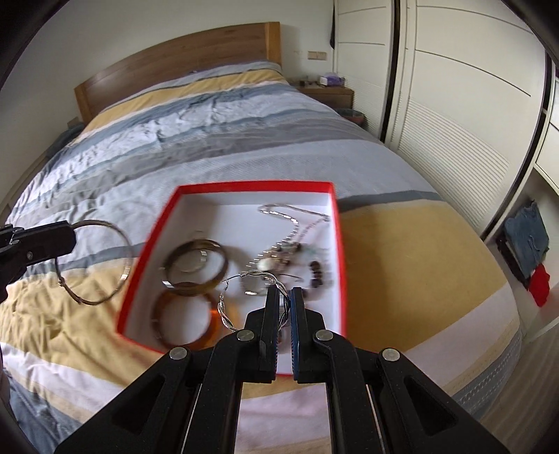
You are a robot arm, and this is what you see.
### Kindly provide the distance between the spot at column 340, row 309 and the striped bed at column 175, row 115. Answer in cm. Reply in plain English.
The segment joining the spot at column 340, row 309 and the striped bed at column 175, row 115 has a length of 90.2 centimeters.

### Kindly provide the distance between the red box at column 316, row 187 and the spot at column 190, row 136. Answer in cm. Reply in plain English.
The segment joining the red box at column 316, row 187 and the spot at column 190, row 136 has a length of 41.9 centimeters.

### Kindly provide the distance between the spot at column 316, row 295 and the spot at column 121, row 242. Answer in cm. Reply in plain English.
The segment joining the spot at column 316, row 295 and the spot at column 121, row 242 has a length of 28.0 centimeters.

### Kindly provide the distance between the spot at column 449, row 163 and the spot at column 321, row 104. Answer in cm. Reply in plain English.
The segment joining the spot at column 449, row 163 and the spot at column 321, row 104 has a length of 67.1 centimeters.

